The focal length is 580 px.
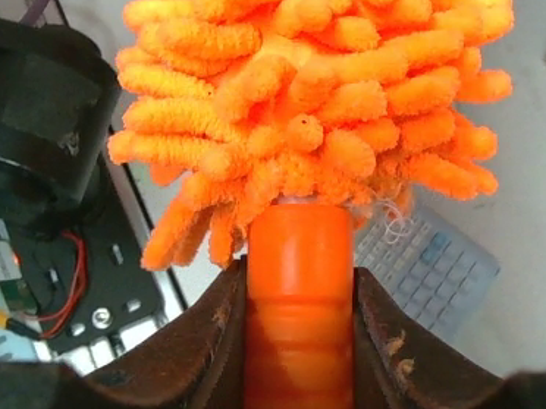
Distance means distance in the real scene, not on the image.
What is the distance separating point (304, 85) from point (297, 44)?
0.01 m

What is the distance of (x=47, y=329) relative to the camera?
353 millimetres

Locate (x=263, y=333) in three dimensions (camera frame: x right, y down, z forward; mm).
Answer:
(-2, 25, 115)

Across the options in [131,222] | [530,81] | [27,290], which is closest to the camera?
[27,290]

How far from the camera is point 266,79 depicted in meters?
0.11

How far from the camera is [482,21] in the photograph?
118 mm

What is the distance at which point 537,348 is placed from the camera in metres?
0.38

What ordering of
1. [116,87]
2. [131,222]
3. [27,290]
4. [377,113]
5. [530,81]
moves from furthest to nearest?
[530,81]
[131,222]
[27,290]
[116,87]
[377,113]

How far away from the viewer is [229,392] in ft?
0.30

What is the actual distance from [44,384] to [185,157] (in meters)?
0.09

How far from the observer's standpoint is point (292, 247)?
0.383ft

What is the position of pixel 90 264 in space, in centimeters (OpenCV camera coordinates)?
(-11.3, 3.7, 36.9)

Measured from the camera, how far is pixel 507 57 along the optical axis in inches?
17.93

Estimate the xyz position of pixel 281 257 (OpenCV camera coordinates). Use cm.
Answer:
(0.2, 1.1, 11.7)

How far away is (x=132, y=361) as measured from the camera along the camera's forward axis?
0.275 feet

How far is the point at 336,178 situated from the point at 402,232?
27.9cm

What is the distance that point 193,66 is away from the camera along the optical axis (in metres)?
0.12

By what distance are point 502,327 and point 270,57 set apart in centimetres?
33.1

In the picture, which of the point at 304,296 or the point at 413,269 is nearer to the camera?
the point at 304,296

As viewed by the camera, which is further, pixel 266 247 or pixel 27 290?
pixel 27 290

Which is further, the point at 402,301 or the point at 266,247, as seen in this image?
the point at 402,301

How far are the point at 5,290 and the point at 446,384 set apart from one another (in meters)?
0.33

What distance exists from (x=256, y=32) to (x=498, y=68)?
0.39 metres
